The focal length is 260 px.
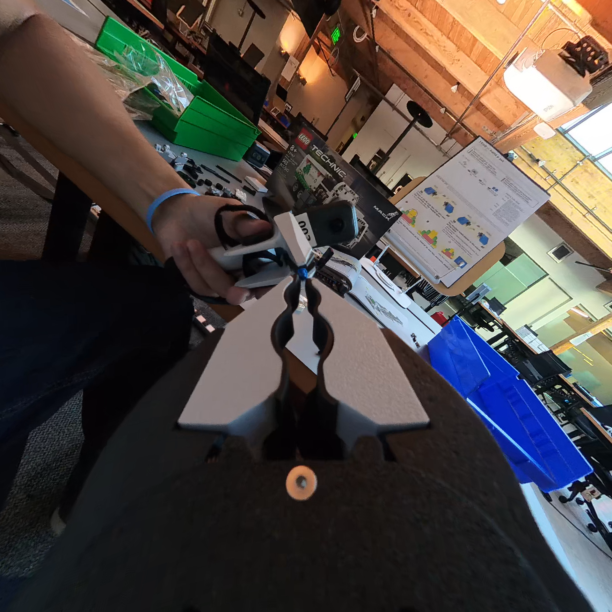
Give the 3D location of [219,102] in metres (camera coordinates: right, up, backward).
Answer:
(-0.239, 0.564, -0.712)

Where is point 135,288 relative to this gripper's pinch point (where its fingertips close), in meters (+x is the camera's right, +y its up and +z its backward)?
(-0.255, 0.010, -0.233)

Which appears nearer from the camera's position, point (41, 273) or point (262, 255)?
point (262, 255)

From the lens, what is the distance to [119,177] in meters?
0.268

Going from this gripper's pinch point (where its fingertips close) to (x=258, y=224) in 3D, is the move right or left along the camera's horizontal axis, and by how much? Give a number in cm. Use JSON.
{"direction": "left", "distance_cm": 3.6}

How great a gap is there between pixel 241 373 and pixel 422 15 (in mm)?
6846

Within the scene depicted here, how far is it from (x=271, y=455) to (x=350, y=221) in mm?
263

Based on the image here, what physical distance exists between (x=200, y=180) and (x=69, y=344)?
32.8 centimetres

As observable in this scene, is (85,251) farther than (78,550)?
Yes

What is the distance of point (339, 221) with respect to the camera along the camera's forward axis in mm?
286

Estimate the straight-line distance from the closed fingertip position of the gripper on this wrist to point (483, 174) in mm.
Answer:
916

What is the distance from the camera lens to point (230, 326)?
0.097m

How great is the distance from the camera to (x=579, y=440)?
4.224 meters

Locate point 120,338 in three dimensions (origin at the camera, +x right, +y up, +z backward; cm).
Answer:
(-24.9, -4.3, -34.5)

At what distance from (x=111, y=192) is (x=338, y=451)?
0.390m

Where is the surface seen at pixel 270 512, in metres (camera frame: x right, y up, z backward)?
(-0.006, -0.037, -0.046)

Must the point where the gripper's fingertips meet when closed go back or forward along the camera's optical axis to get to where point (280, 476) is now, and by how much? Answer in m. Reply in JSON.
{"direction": "back", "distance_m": 0.102}

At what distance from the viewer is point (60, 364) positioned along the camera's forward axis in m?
0.292

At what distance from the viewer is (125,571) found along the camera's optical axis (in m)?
0.040

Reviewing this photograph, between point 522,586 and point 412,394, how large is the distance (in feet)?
0.123

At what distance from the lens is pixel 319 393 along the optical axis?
0.240 ft

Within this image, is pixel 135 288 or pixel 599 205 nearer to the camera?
pixel 135 288

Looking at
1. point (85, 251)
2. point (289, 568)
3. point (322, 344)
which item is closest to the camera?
point (289, 568)

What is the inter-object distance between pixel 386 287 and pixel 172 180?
0.691 m

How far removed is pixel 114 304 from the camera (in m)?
0.353

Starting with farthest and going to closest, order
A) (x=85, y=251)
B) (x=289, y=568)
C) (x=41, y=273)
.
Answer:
(x=85, y=251) > (x=41, y=273) > (x=289, y=568)

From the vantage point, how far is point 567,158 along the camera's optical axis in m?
4.589
